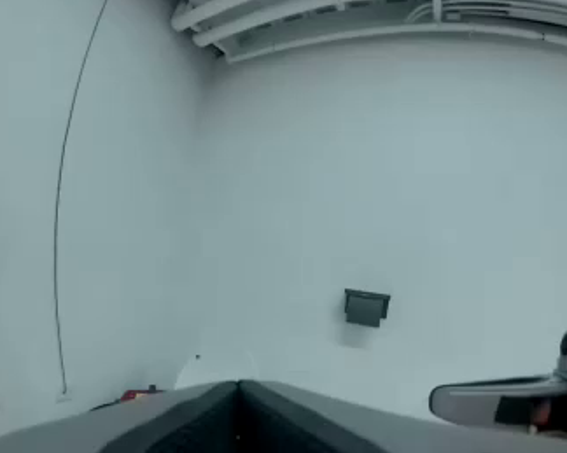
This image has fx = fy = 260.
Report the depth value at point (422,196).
1088mm
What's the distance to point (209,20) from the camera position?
1397mm
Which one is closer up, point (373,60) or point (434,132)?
point (434,132)
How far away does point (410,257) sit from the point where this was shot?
1048mm
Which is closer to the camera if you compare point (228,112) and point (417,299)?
point (417,299)
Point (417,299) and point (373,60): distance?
1215mm
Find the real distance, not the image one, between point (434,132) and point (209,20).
1421mm
